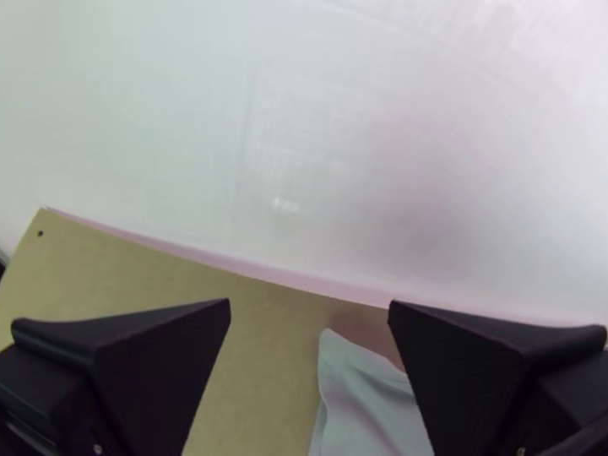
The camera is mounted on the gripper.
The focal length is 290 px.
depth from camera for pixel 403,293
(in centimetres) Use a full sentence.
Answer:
The camera sees pixel 403,293 at a depth of 26.0 centimetres.
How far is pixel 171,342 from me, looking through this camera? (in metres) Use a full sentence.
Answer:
Pixel 171,342 appears at a camera distance of 0.065 metres.
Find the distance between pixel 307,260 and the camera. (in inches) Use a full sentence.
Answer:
The depth of pixel 307,260 is 9.4 inches.
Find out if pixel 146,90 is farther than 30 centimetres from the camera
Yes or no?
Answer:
no
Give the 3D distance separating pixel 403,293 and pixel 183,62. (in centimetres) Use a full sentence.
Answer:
The actual distance between pixel 403,293 and pixel 183,62 is close to 25.3 centimetres.
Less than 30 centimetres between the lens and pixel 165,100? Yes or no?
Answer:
yes
